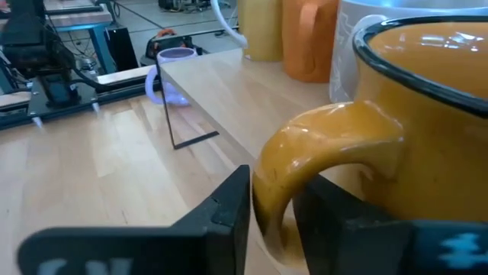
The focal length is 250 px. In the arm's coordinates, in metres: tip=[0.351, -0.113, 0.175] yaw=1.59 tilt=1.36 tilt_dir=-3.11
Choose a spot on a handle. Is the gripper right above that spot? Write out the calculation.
Handle: pixel (320, 149)
Where the gripper would land: (268, 181)
Offset right in the image ≈ 0.015 m
Offset up in the image ≈ -0.018 m (measured parallel to the ground, though from here the point appears above the landing spot)
Image right, in the arm's axes = (cos(yaw), sin(yaw)) = (cos(1.59), sin(1.59)) = (-0.019, 1.000)
Image up, in the arm's axes = (-sin(yaw), cos(yaw)) = (-1.000, -0.019)
Move = offset right × image right + offset up × image up = 0.015 × (-0.019, 1.000) + (-0.018) × (-1.000, -0.019) = (0.018, 0.015) m
New position = tip + move = (0.351, -0.113) + (0.018, 0.015) = (0.369, -0.098) m
Length of the move = √(0.018² + 0.015²) = 0.023 m
Lined up (within 0.02 m)? 0.023 ≥ 0.02, so no
